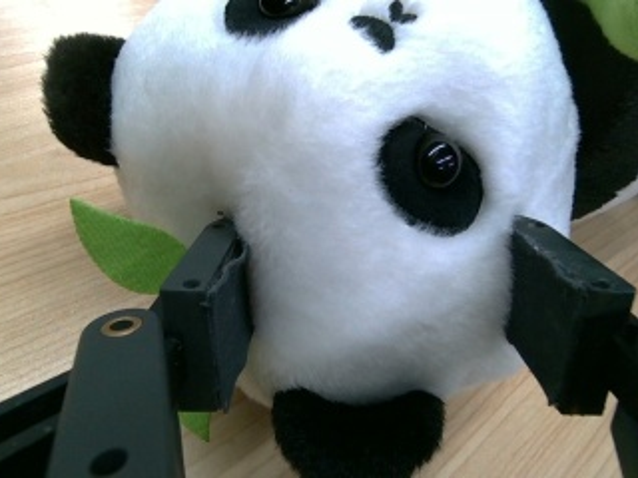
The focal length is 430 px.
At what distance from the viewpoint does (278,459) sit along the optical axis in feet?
0.422

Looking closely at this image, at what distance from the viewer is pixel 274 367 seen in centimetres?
9.1

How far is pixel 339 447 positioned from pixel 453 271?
0.146 feet

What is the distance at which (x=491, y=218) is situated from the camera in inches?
3.12

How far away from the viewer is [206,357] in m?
0.072

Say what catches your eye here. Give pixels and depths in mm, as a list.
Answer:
- soft black-and-white panda toy [345,188]: 84 mm

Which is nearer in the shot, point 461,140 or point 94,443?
point 94,443

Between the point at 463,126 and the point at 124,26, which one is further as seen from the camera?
the point at 124,26

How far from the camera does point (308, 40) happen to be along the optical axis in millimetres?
87

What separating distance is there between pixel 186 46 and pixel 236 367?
0.239 feet

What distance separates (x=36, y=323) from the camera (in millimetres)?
134

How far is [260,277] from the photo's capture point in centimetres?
8.7

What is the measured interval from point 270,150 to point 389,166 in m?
0.025

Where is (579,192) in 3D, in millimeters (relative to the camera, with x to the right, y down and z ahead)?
(69, -12, 113)

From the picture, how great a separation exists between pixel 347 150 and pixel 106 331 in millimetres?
53

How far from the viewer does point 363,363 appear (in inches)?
3.58

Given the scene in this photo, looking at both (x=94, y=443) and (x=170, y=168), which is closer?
(x=94, y=443)

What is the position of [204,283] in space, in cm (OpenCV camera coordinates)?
(-1.9, 0.7, 7.1)
